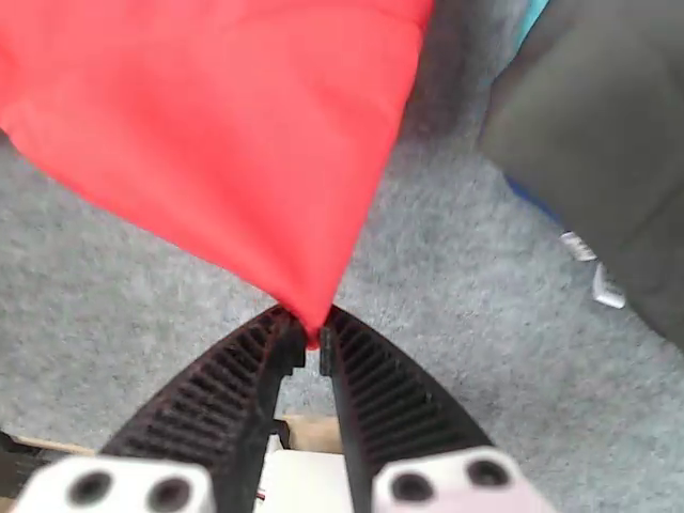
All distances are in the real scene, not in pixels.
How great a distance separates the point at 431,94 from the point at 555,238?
8.1 centimetres

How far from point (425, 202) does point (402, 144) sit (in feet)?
0.086

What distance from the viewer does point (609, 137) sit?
0.408 ft

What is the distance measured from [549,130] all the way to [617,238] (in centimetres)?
4.3

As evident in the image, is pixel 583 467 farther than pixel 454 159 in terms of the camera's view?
Yes

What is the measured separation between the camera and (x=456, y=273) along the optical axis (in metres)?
0.214

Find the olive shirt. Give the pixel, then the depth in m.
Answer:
(599, 140), 0.125 m

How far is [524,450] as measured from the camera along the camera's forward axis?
0.821 ft

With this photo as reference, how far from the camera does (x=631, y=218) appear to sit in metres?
0.137

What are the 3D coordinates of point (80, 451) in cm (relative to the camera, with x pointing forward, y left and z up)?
(26.1, 13.7, -10.7)

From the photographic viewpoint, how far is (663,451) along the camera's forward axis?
0.248m

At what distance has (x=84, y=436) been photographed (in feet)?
0.843

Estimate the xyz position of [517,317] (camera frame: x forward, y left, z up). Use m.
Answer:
(0.222, -0.083, -0.030)

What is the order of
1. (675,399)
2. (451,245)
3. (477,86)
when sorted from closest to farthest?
(477,86), (451,245), (675,399)

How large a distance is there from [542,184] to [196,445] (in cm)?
10.7

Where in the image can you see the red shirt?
(215, 128)

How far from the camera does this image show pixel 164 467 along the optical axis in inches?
2.98

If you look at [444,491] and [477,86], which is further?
[477,86]

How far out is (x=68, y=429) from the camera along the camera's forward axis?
10.05 inches
